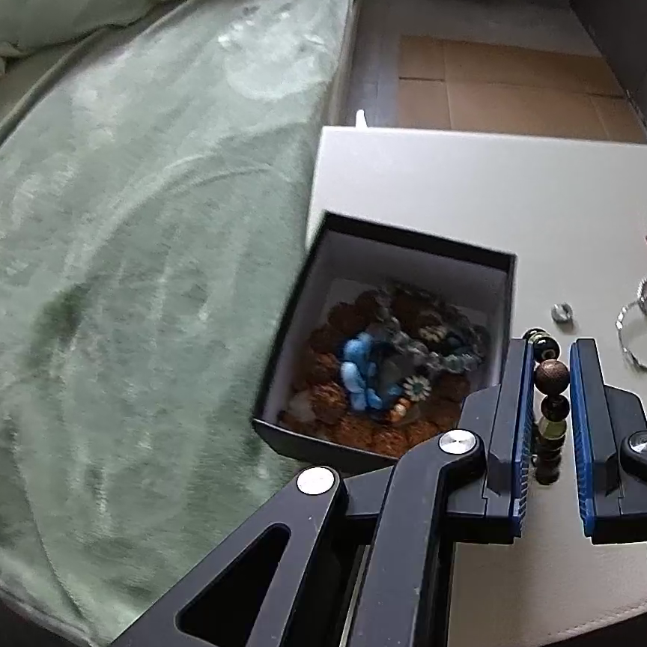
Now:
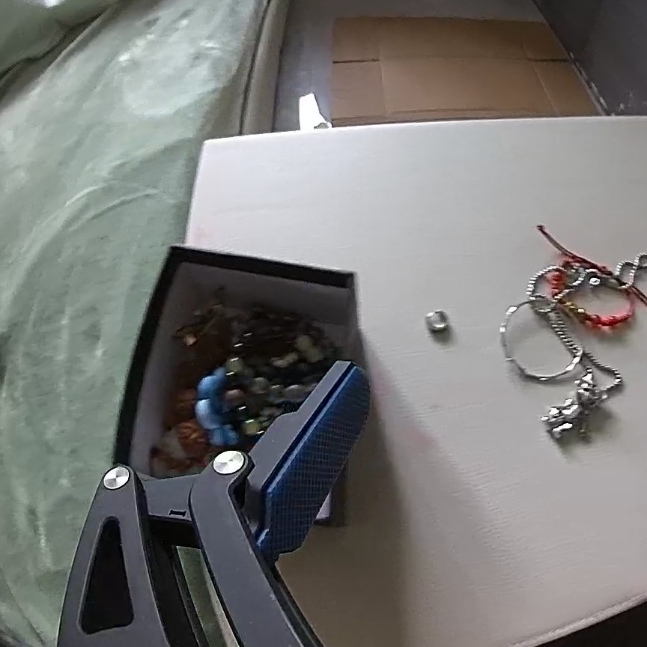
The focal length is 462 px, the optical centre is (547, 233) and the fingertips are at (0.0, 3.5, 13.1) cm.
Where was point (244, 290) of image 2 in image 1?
[384, 265]
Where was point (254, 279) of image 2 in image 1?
[404, 254]
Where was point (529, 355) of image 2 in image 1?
[641, 349]
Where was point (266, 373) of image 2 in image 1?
[414, 343]
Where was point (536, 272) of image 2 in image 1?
[644, 278]
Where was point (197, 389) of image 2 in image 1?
[341, 353]
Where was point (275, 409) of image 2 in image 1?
[425, 377]
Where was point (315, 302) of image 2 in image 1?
[457, 283]
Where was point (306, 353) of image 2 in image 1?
[450, 329]
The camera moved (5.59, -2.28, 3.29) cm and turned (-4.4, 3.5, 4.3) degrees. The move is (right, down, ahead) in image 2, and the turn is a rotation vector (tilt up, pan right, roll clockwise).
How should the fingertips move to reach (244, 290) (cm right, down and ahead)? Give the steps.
Same point in image 1: (384, 265)
Lens distortion: too large to triangulate
Depth ≈ 19.5 cm
Right of the camera ≈ -15.3 cm
Down from the camera ≈ 2.8 cm
Offset = (right, down, depth) − fingertips = (-15.3, 2.8, 19.5) − (0.0, 3.5, 13.1) = (-15.3, -0.7, 6.4) cm
Between the fingers? no
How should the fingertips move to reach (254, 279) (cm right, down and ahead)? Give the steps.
Same point in image 1: (404, 254)
Lens distortion: too large to triangulate
Depth ≈ 19.1 cm
Right of the camera ≈ -14.2 cm
Down from the camera ≈ 2.2 cm
Offset = (right, down, depth) − fingertips = (-14.2, 2.2, 19.1) − (0.0, 3.5, 13.1) = (-14.2, -1.3, 6.0) cm
Between the fingers? no
